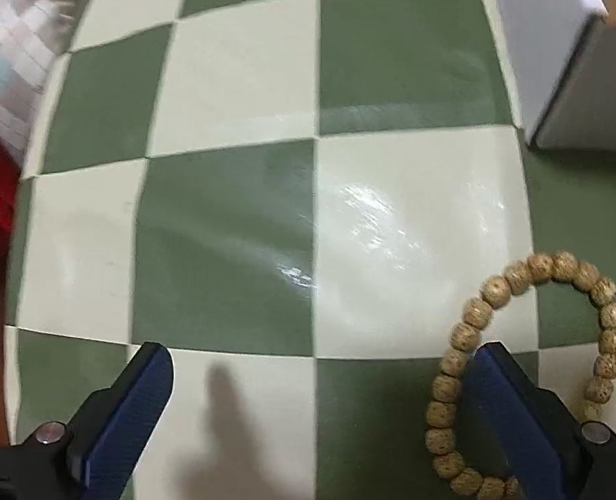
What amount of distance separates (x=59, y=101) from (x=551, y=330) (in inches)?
10.25

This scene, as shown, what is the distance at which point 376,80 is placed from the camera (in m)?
0.153

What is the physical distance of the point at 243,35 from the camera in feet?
0.570

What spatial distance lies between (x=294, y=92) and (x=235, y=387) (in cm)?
11.6

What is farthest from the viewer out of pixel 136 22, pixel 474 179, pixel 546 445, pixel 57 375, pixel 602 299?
pixel 136 22

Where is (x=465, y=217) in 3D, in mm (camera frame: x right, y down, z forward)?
(54, -11, 135)

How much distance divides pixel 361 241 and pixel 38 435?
0.114 meters

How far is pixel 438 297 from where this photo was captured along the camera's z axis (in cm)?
13.2

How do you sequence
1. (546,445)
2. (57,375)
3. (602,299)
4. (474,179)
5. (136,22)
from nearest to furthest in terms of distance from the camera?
(546,445), (602,299), (474,179), (57,375), (136,22)

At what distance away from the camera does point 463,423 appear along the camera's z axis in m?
0.122

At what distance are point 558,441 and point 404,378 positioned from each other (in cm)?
6.5

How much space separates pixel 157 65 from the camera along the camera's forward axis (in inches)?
7.19

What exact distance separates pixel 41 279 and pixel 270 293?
0.120 meters

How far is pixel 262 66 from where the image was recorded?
0.167 meters

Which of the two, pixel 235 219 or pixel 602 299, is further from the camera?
pixel 235 219

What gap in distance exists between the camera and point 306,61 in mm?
162

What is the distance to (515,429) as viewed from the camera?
0.082m

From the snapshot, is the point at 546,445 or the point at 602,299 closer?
the point at 546,445

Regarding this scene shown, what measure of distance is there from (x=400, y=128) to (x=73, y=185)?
0.503 ft

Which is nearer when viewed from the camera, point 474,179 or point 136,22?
point 474,179

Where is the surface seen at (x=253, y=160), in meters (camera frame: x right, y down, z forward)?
(-0.021, -0.034, 0.158)

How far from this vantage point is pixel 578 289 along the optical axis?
0.120 meters

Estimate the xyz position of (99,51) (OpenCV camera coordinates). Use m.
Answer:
(-0.120, -0.112, 0.198)
